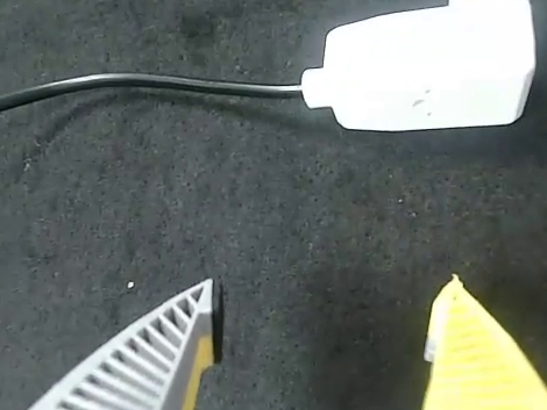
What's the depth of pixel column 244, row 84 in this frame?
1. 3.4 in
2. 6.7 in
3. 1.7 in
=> 2. 6.7 in
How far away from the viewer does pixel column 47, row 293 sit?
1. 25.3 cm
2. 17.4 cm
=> 2. 17.4 cm
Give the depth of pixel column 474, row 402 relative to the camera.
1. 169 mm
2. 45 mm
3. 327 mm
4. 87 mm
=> 4. 87 mm
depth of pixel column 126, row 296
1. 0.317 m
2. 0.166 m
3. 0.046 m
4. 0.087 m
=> 2. 0.166 m
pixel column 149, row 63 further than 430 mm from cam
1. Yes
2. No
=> 2. No
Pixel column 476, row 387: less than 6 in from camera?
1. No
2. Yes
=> 2. Yes
